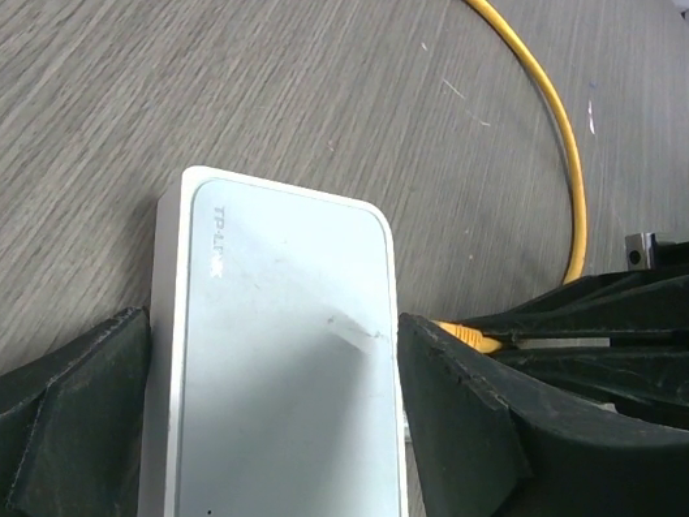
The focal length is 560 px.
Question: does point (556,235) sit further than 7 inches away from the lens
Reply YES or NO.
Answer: YES.

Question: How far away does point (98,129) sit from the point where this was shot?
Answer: Approximately 6.0 inches.

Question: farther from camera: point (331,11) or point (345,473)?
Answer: Point (331,11) is more distant.

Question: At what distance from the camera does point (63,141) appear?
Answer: 5.7 inches or so.

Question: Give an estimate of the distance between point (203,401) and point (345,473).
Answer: My estimate is 1.7 inches.

